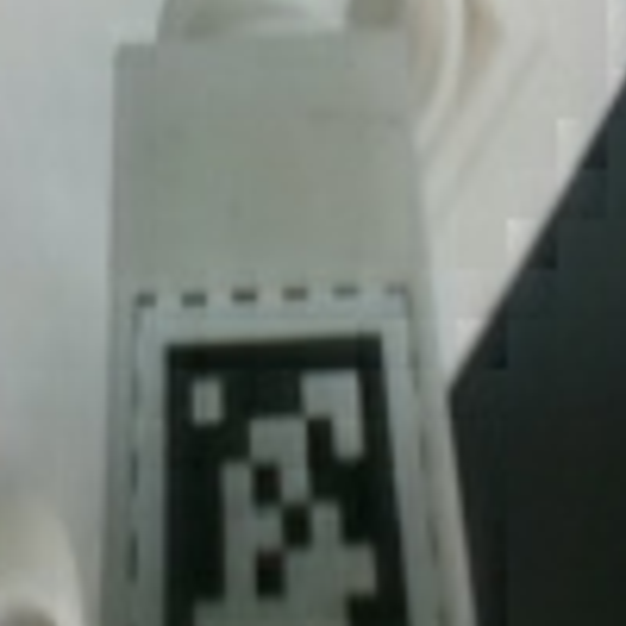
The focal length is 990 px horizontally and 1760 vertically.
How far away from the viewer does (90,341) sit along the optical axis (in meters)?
0.229

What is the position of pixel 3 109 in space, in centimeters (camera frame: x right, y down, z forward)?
(-6.8, -2.5, 21.1)

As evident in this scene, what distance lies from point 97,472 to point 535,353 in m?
0.123

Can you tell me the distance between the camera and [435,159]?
22.3 centimetres

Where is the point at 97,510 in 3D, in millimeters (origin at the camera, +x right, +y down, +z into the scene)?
(-53, 27, 238)

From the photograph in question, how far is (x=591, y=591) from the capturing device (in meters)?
0.310

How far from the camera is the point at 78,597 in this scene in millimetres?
229

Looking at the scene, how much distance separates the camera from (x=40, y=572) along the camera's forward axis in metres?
0.223

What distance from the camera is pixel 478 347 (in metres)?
0.275

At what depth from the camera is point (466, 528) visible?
28.7cm

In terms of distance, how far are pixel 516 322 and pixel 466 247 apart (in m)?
0.052

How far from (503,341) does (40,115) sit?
0.433 feet

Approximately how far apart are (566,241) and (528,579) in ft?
0.196

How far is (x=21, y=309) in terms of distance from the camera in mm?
222

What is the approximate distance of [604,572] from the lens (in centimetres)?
31.0

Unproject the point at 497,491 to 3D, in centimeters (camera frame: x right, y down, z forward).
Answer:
(5.2, 2.8, 28.9)
